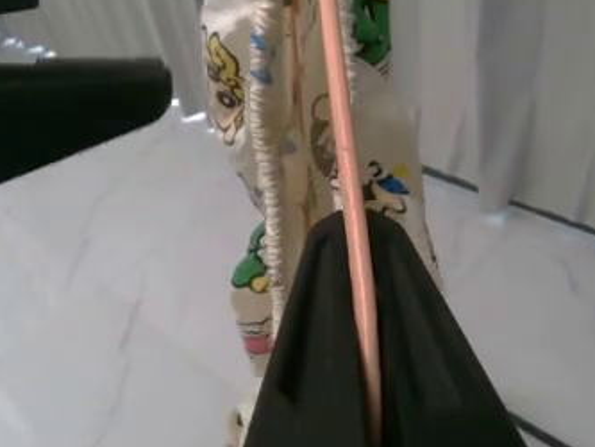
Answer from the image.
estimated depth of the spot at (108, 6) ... 7.4 feet
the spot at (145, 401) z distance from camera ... 4.4 feet
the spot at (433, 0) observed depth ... 4.5 feet
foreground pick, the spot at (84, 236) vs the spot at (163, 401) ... the spot at (163, 401)
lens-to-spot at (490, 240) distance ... 5.1 feet
